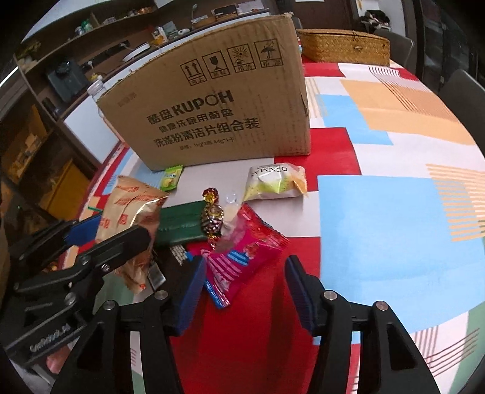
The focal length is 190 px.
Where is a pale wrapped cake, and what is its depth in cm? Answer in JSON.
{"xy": [272, 182], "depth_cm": 16.2}
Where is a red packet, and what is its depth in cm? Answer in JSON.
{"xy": [242, 258], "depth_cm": 13.2}
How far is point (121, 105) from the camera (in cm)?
15.4
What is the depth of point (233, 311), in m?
0.14
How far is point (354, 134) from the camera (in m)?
0.20
